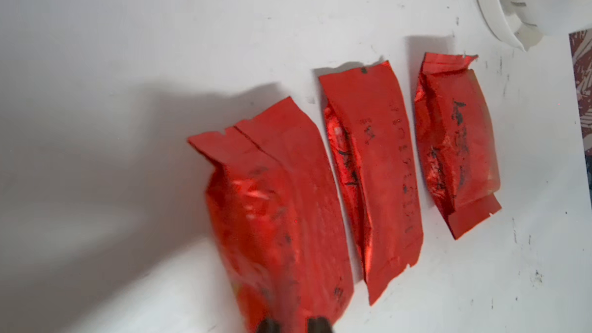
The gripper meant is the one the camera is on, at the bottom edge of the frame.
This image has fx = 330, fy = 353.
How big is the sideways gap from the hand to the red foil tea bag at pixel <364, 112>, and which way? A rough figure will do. right 3 cm
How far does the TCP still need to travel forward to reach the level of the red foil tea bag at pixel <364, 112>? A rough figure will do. about 9 cm
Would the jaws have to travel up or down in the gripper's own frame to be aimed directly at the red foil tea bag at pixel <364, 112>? up
